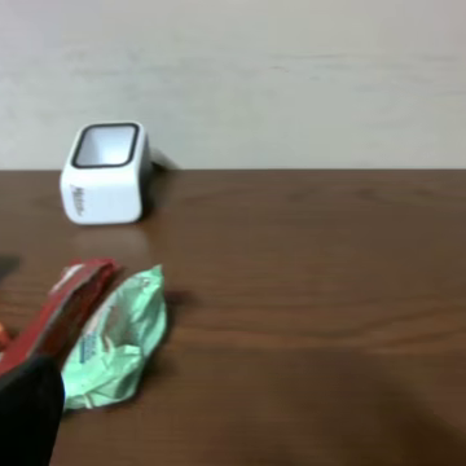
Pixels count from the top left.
To be in line with the packet at [126, 328], the fingertips should slide 97 millimeters left.
